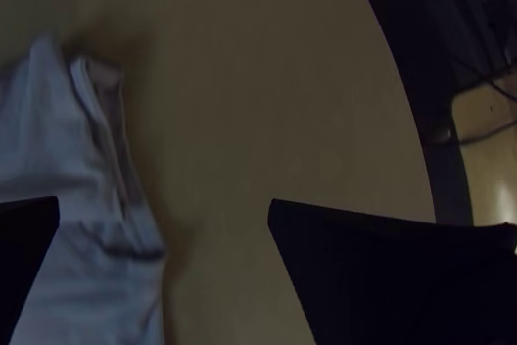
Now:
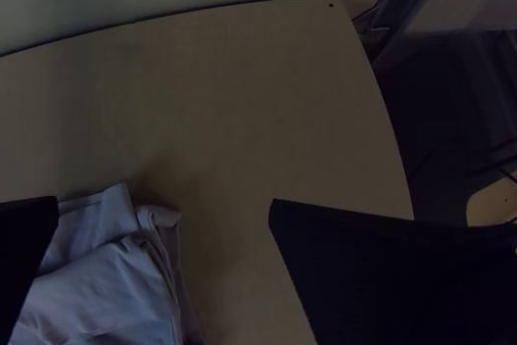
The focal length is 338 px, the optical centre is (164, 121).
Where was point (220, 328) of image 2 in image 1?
[185, 223]
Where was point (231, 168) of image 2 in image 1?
[184, 22]
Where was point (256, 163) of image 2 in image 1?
[212, 17]
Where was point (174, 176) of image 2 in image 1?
[117, 35]
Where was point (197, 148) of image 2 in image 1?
[142, 4]
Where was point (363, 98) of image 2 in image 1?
out of view
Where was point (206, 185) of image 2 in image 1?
[154, 42]
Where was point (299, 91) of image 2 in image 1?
out of view
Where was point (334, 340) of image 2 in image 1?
on the gripper
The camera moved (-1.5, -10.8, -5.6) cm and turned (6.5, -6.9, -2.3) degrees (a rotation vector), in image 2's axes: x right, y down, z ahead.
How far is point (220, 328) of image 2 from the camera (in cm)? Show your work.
Same point in image 1: (185, 223)
Lens distortion: too large to triangulate
Depth ~ 31.0 cm
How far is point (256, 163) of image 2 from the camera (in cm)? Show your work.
Same point in image 1: (212, 17)
Lens distortion: too large to triangulate
Depth ~ 36.4 cm
